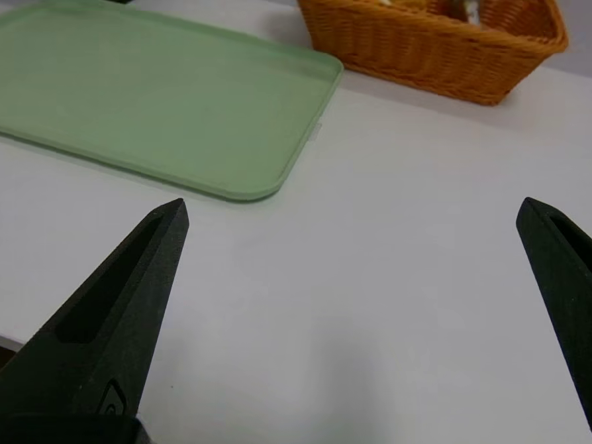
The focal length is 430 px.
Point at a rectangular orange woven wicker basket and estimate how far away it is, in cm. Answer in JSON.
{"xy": [465, 61], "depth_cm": 44.5}
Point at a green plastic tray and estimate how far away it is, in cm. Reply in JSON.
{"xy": [147, 91], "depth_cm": 41.9}
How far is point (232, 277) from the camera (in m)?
0.280
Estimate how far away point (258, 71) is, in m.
0.472
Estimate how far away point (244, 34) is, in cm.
51.2
